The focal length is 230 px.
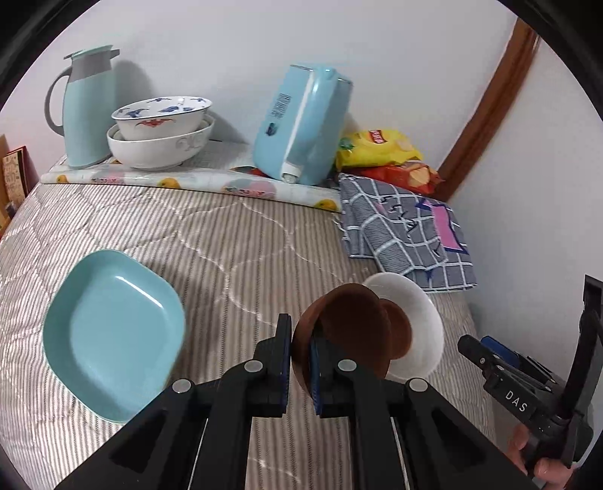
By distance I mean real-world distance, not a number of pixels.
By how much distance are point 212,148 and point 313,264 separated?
0.316 metres

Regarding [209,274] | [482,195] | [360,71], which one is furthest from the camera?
[482,195]

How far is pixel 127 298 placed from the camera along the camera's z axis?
0.587ft

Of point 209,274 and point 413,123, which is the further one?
point 413,123

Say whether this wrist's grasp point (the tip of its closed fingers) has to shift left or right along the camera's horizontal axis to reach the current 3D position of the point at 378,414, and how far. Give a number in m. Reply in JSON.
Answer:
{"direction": "right", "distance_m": 0.022}

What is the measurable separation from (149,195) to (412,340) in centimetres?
41.2

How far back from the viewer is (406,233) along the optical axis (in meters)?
0.340

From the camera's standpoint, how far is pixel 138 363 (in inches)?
6.24

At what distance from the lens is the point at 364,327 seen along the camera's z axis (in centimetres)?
13.1

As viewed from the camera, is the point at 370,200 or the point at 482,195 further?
the point at 482,195

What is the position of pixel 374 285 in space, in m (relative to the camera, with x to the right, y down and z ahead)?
(0.083, 0.025, 0.241)

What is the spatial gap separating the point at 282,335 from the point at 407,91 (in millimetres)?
548

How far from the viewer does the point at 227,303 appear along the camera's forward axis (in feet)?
0.775

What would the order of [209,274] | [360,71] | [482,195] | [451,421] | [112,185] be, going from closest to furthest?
[451,421] < [209,274] < [112,185] < [360,71] < [482,195]

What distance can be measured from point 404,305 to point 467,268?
0.209m

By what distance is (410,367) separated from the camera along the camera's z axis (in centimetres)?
20.9

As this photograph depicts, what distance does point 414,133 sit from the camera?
0.452 m

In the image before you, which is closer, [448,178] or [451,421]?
[451,421]

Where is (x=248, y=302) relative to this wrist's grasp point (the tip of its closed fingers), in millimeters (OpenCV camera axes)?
(-53, 8, 114)

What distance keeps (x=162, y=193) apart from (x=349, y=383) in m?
0.351

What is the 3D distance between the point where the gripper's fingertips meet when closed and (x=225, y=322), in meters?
0.121

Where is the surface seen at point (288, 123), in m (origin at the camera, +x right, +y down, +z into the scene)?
(-0.015, -0.204, 0.298)

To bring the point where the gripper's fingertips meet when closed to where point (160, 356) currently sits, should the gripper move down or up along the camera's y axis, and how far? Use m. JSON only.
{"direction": "down", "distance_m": 0.049}

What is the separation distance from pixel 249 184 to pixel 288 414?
0.978 feet

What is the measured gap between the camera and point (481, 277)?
43.0 cm

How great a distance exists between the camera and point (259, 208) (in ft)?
1.098

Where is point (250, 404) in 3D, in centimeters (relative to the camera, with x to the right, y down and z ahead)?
(-1.5, 4.5, 6.2)
